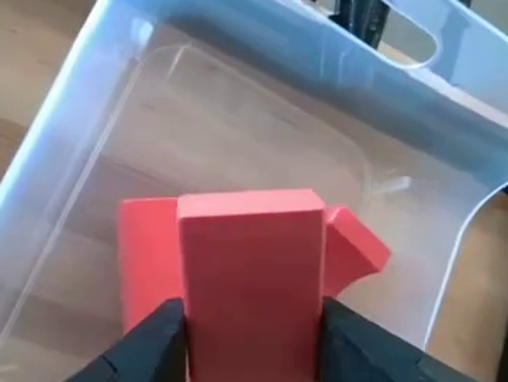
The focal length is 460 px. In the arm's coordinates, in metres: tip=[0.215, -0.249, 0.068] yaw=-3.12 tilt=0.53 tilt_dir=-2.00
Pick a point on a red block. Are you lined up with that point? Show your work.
Red block: at (251, 258)
Spot straight below the gripper: (252, 315)
Gap right in the image ≈ -0.007 m
Gap up in the image ≈ 0.012 m
Image right, in the arm's axes = (cos(yaw), sin(yaw)) = (cos(-3.12), sin(-3.12)) = (-1.000, -0.022)
Image up, in the arm's axes = (-sin(yaw), cos(yaw)) = (0.022, -1.000)
Move = gap right · image right + gap up · image up = -0.007 · (-1.000, -0.022) + 0.012 · (0.022, -1.000) = (0.007, -0.012) m
Goal = tip + move = (0.215, -0.249) + (0.007, -0.012) = (0.222, -0.261) m
Length of the move = √(0.007² + (-0.012)²) = 0.014 m
Lined up (within 0.02 m)? 0.014 < 0.02, so yes
